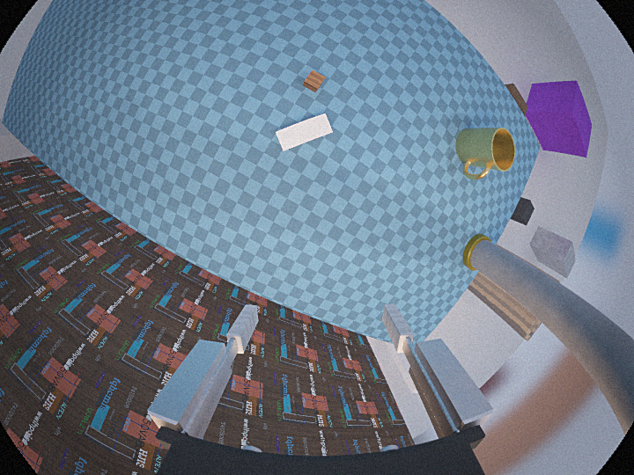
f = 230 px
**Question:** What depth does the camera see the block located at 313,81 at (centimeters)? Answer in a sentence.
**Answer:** The distance from the camera to the block located at 313,81 comes out to 27.9 cm.

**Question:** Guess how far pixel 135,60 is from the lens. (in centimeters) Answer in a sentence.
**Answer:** Pixel 135,60 has a depth from the camera of 22.3 cm.

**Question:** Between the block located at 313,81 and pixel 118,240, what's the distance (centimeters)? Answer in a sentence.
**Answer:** The 3D distance between the block located at 313,81 and pixel 118,240 comes to 60.0 cm.

